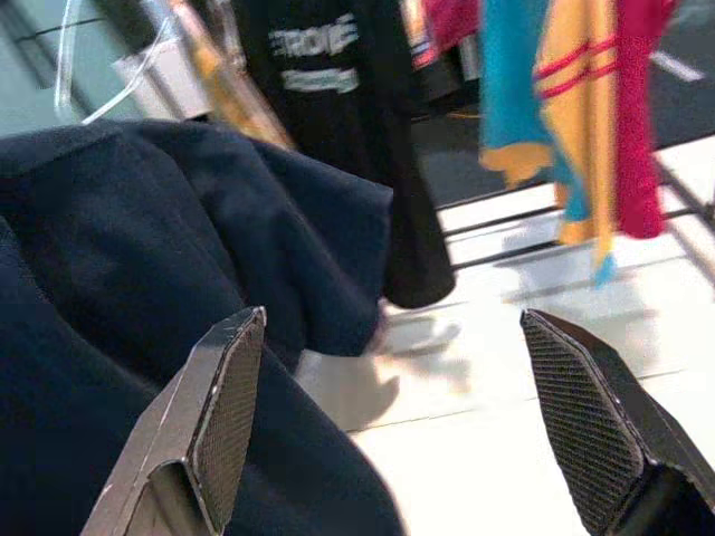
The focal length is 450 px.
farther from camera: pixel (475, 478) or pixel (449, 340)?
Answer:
I think pixel (449, 340).
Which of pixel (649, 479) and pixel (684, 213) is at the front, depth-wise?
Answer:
It's pixel (649, 479).
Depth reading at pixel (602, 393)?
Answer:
78 millimeters.
